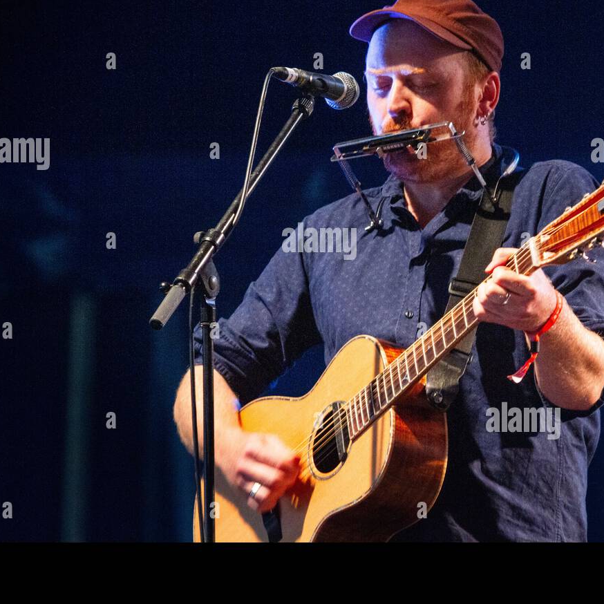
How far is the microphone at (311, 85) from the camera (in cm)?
249.8
